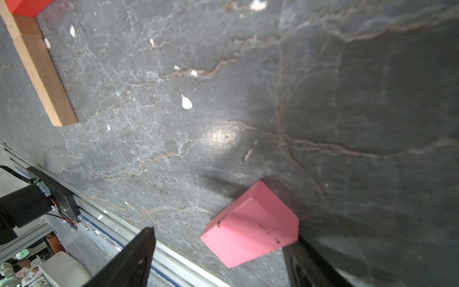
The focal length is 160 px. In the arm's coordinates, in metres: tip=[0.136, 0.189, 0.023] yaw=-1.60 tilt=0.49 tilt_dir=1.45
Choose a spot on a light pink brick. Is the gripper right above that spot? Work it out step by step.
Light pink brick: at (255, 226)
Spot straight below the gripper: (225, 229)
Error right in the picture ≈ 0.018 m
Error up in the picture ≈ 0.012 m
Picture right, in the arm's axes = (cos(yaw), sin(yaw)) = (cos(-1.60), sin(-1.60)) = (-0.029, -1.000)
Picture up, in the arm's axes = (-sin(yaw), cos(yaw)) = (1.000, -0.029)
Move = error right * picture right + error up * picture up = 0.018 * (-0.029, -1.000) + 0.012 * (1.000, -0.029) = (0.011, -0.018) m
New position = tip + move = (0.136, 0.189) + (0.011, -0.018) = (0.147, 0.171) m
Distance to move = sqrt(0.011^2 + (-0.018)^2) = 0.021 m
Lined up (within 0.02 m)? 0.021 >= 0.02, so no
